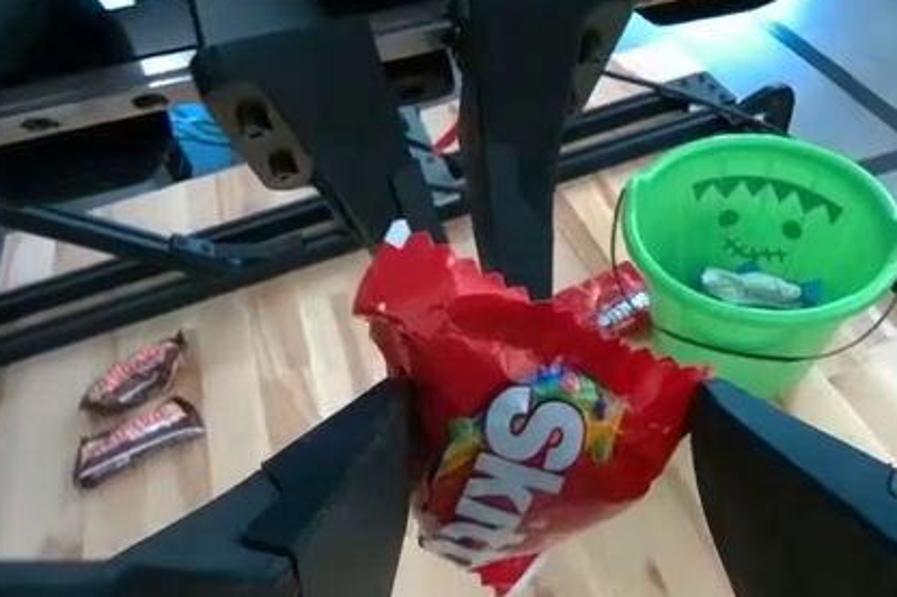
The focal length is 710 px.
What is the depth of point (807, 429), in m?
0.088
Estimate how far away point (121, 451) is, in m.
0.504
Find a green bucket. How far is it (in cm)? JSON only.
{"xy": [762, 240], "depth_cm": 52.6}
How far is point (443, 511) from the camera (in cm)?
10.8
